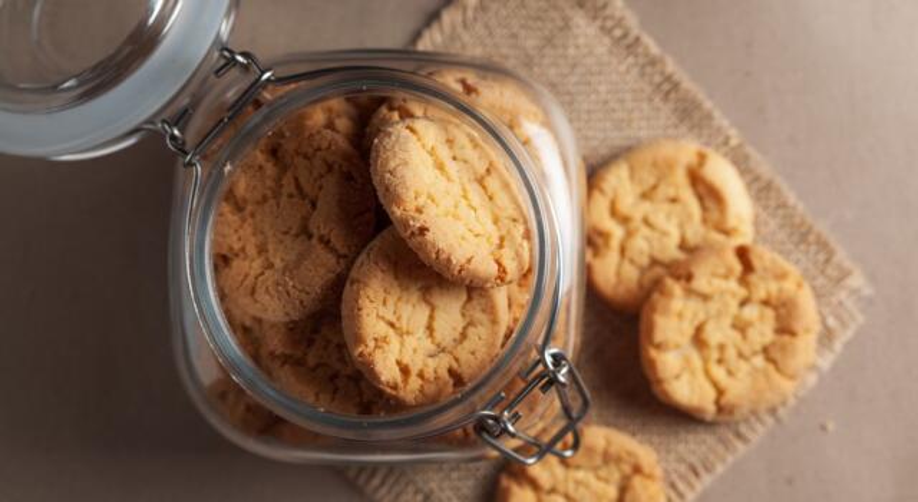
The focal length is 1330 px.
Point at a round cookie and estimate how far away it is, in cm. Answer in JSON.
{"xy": [291, 225], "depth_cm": 37.1}
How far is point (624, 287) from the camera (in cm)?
46.7
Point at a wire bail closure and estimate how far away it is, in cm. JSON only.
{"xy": [492, 413], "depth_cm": 36.5}
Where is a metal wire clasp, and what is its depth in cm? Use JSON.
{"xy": [221, 124], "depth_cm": 37.1}
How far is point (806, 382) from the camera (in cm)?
47.5
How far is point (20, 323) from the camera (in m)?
0.478
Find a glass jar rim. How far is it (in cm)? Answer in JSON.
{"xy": [355, 422], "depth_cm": 35.7}
